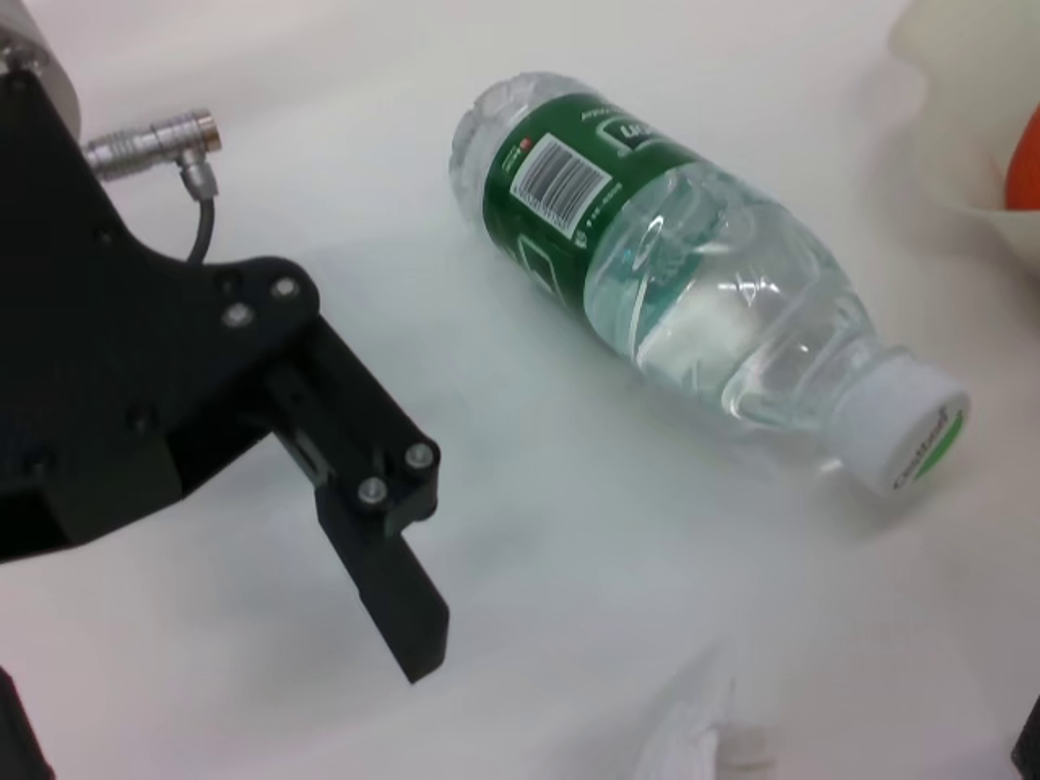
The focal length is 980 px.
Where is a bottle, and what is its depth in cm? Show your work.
Position in the image: (699, 303)
Opposite edges: (637, 368), (771, 201)
Apparent size = sqrt((771 - 637)**2 + (368 - 201)**2) = 214 px
Actual size ~ 5.8 cm
Depth = focal length * actual size / apparent size = 980 * 5.8 / 214 = 26.6 cm
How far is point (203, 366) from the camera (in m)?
0.150
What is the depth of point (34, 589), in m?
0.289
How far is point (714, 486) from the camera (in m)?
0.269
